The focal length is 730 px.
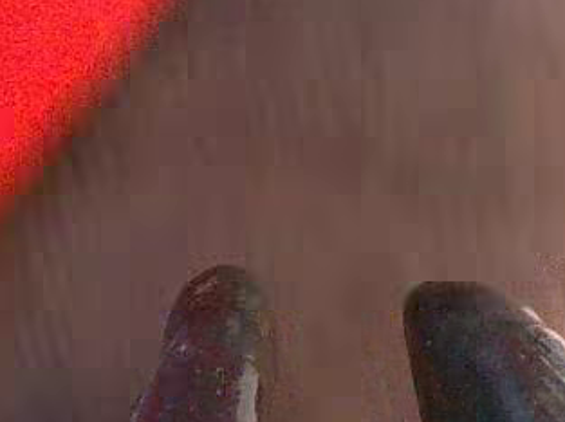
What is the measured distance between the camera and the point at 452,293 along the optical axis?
0.288 feet

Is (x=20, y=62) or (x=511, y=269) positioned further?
(x=511, y=269)

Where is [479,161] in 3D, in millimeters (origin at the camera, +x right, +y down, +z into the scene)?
(42, -10, 162)

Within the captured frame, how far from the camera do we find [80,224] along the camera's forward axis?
0.396 feet

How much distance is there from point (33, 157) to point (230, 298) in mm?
50

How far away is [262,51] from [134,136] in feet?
0.112

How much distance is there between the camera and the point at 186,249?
12.8 centimetres

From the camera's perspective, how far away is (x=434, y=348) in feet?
0.272

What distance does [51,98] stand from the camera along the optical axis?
0.393 feet

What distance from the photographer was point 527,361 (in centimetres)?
7.0

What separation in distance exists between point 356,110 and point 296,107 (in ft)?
0.043

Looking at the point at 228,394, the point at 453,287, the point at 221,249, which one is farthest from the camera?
the point at 221,249

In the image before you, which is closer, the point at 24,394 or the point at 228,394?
the point at 228,394

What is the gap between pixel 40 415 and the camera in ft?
0.355

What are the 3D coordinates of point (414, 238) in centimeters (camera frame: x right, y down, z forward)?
(2.6, 0.6, 14.8)

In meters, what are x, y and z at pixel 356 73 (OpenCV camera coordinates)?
(0.015, -0.028, 0.155)

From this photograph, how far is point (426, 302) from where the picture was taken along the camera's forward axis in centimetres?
9.0

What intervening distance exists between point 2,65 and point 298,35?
0.201 feet

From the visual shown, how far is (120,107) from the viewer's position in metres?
0.128

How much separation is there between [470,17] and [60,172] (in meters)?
0.099

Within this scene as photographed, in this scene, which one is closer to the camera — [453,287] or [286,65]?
[453,287]

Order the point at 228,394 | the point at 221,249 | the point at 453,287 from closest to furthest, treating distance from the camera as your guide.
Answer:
the point at 228,394
the point at 453,287
the point at 221,249
